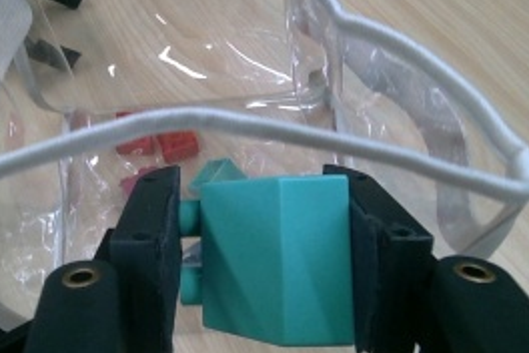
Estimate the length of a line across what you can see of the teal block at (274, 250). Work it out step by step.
Real size ≈ 3.2 cm
Opposite edges: (272, 179), (278, 344)
Size in pixels = sqrt((278 - 272)^2 + (344 - 179)^2) = 165 px
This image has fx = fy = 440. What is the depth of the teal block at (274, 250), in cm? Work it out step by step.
Depth = focal length * real size / size in pixels = 440 * 3.2 / 165 = 8.5 cm
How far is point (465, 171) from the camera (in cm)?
13.3
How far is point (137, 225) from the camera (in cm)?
7.8
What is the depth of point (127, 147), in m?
0.366
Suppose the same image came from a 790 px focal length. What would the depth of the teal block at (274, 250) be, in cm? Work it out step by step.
Depth = focal length * real size / size in pixels = 790 * 3.2 / 165 = 15.3 cm
